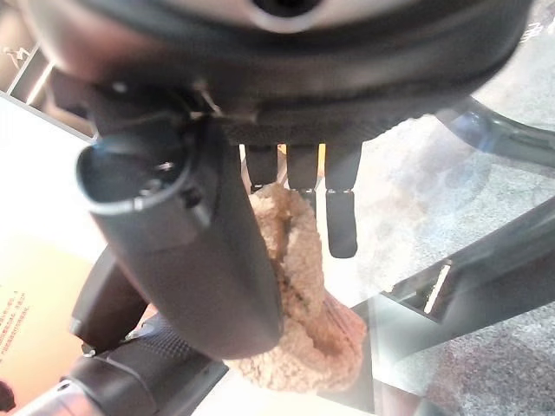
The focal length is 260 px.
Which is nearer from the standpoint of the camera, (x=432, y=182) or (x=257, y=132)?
(x=257, y=132)

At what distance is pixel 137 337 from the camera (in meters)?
0.174

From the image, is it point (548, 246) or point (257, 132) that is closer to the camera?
point (257, 132)

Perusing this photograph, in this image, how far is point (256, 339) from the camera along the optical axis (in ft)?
0.253

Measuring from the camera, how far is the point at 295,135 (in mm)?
68

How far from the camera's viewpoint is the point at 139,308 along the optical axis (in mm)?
179

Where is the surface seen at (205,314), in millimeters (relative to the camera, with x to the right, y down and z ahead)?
(-18, 25, 66)

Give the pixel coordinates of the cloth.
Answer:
(298, 320)

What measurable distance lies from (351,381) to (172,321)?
0.246 feet

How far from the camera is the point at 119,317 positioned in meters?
0.170

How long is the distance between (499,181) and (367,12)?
75.6cm

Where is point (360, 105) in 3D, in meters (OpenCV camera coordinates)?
(0.017, -0.023, 0.053)

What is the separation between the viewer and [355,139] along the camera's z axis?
0.074m

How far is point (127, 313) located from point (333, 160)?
164 millimetres

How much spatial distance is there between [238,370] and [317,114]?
0.088m

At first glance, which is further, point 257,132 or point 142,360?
point 142,360

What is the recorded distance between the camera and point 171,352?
17.1cm

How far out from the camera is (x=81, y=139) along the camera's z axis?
4.026ft
